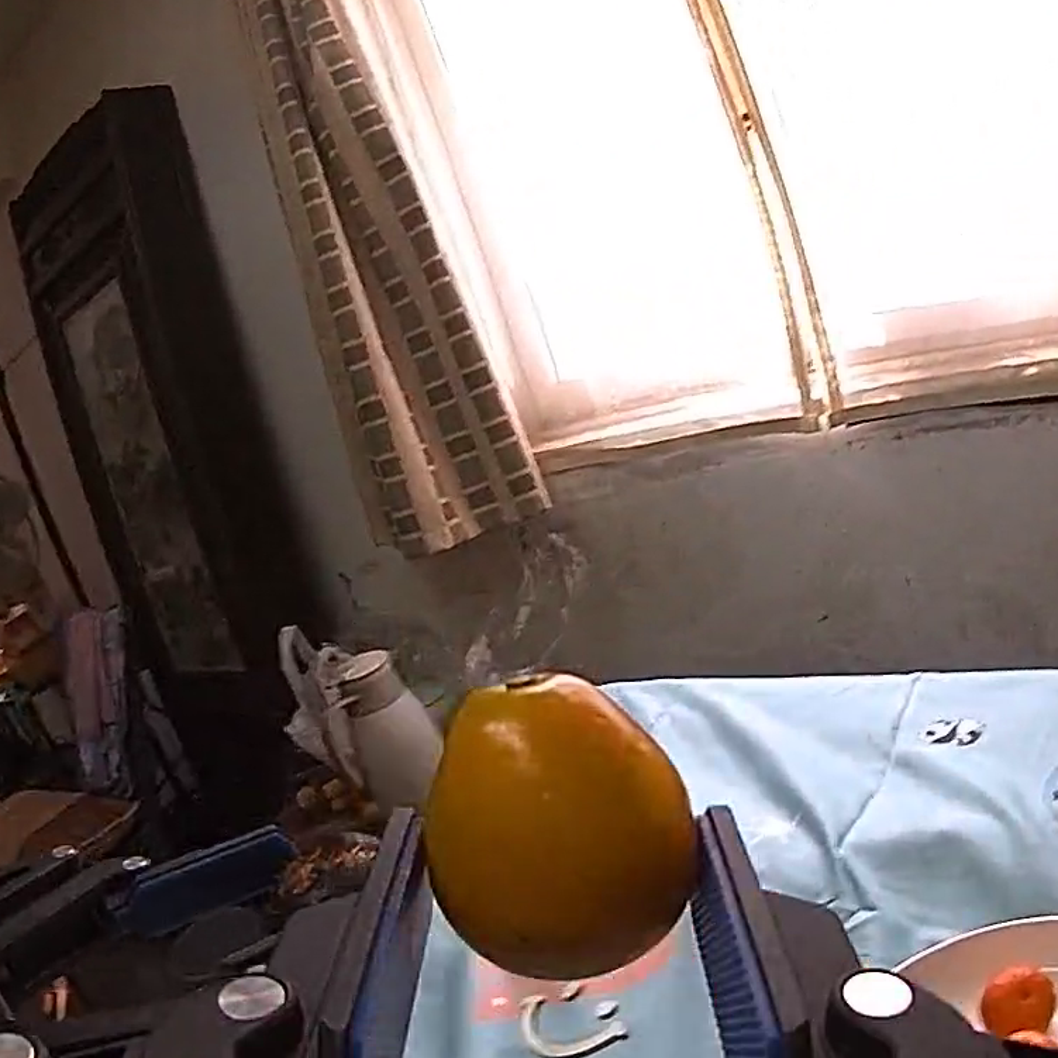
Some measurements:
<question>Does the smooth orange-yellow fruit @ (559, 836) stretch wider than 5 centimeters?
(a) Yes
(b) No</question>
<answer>(b) No</answer>
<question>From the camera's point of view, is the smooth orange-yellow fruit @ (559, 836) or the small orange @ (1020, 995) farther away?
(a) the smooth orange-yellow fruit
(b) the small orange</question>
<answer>(b) the small orange</answer>
